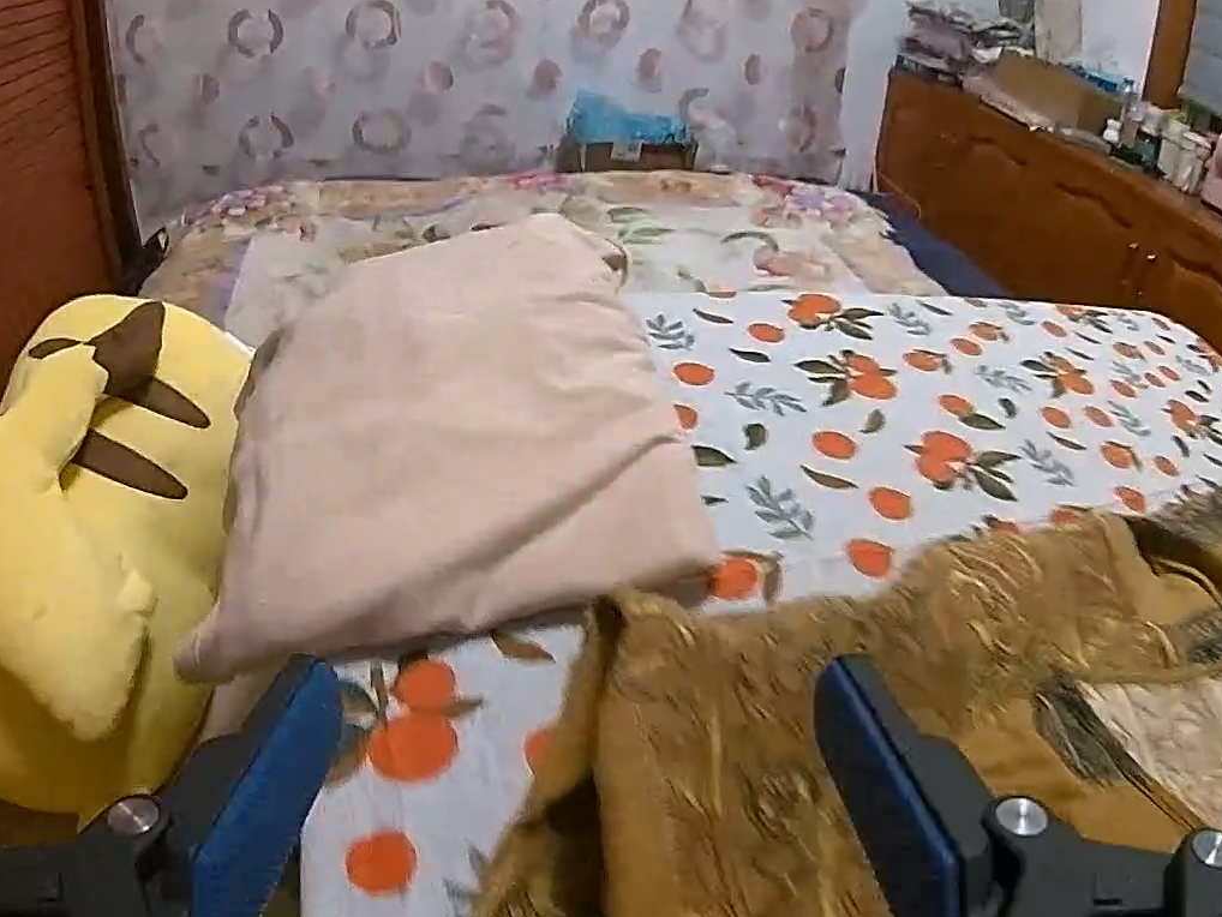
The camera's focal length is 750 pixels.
nearest to cam (the beige pillow|the yellow plush toy) = beige pillow
the beige pillow breadth (centimeters) = 17
the orange-print sheet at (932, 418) distance from lens (centimeters) = 33
depth to the golden-brown patterned garment (centimeters) = 17
